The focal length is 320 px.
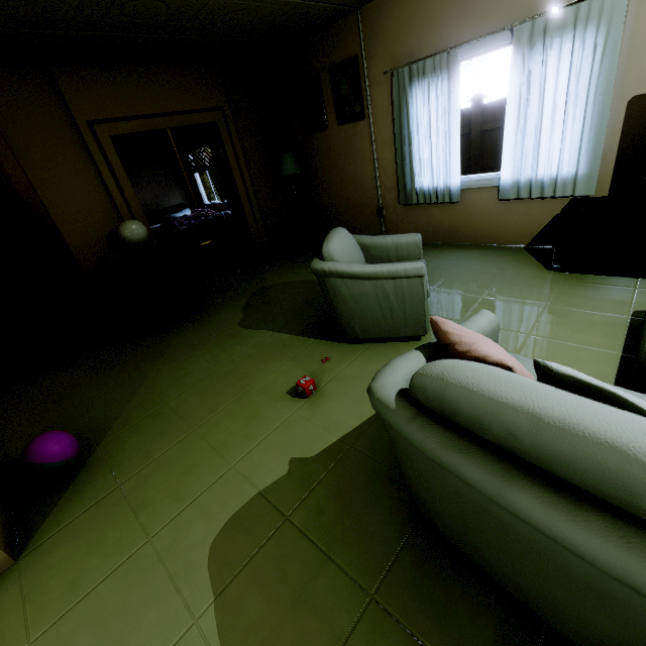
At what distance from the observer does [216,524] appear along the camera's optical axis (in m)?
1.61

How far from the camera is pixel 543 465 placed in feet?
2.52

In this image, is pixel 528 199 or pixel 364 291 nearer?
pixel 364 291

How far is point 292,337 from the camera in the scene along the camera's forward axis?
10.1ft

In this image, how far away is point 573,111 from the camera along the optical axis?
2.99 m

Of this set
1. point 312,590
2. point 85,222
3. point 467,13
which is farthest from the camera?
point 85,222

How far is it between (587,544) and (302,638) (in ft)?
3.48

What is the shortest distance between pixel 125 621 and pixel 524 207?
4626mm

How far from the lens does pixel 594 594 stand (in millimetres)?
750

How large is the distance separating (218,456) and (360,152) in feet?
14.5

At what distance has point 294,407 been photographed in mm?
2225

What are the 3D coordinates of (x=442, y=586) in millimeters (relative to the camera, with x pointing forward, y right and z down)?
(1212, 449, 990)

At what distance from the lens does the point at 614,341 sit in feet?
7.06

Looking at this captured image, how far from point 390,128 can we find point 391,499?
4.38 metres

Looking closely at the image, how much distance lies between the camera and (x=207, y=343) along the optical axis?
3.31 meters

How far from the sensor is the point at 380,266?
2.29 m

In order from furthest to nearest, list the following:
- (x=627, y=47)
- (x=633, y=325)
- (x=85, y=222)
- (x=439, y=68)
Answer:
(x=85, y=222) → (x=439, y=68) → (x=627, y=47) → (x=633, y=325)

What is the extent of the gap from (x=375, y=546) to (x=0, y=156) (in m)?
5.92

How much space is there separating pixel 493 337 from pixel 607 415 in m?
0.86

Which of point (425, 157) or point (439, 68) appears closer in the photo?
point (439, 68)

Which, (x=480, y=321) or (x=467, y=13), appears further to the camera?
(x=467, y=13)

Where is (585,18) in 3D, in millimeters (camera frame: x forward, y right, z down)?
(2682, 2183, -2527)

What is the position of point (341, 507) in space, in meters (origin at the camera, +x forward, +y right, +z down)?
(1.55, 0.09, 0.89)
